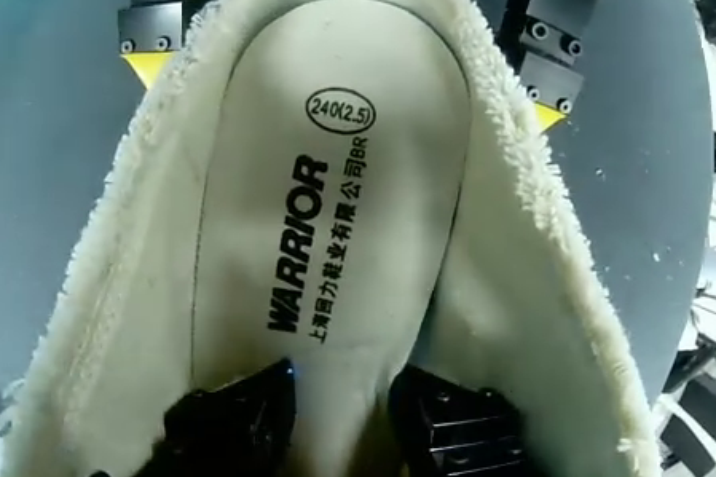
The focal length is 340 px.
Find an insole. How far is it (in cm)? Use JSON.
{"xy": [340, 152], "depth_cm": 8.2}
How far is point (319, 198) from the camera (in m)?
0.09
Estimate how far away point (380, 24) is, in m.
0.07
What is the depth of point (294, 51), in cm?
7.7
